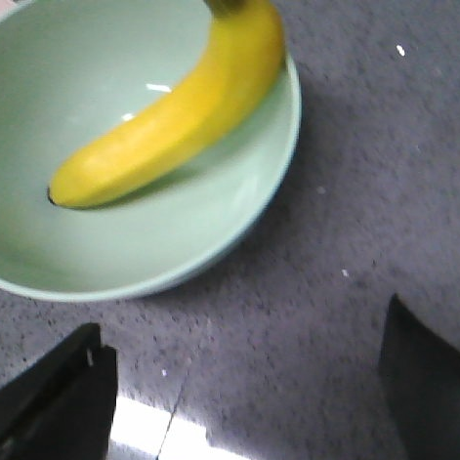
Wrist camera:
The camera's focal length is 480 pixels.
Query: The banana within 90 millimetres of the fingers' ends? Return a boolean.
Result: false
Query: whats the distance to the bowl at (63, 68) from the gripper fingers
Result: 259 millimetres
